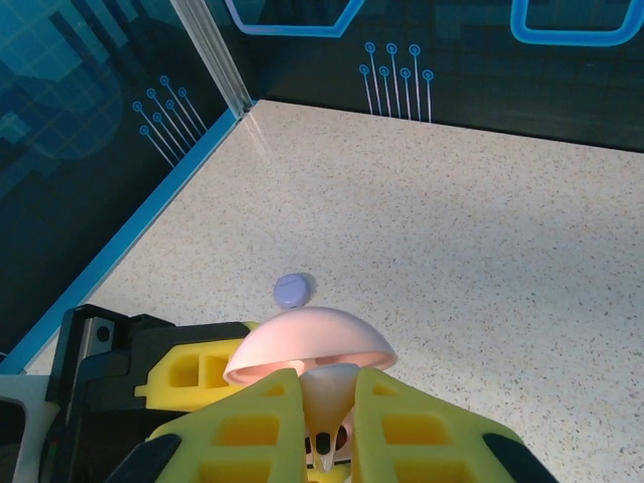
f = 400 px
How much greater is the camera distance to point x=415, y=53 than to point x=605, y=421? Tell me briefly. 21.2 centimetres farther.
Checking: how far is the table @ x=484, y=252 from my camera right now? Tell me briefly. Somewhere near 50.0 centimetres.
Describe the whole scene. A yellow-fingered gripper is at the bottom of the view, with a pale pink, rounded object at its fingertips and another black and yellow device beside it. A small round purple item lies on a speckled, light-coloured surface. Dark panels with blue, circuit-like graphics stand around the back and left edges.
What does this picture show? A gripper with yellow fingers holds a pale pink, dome-shaped object above a speckled white surface, with a small purple disc lying nearby.
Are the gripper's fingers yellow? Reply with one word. Yes
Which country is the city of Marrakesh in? Marrakesh is in Morocco.
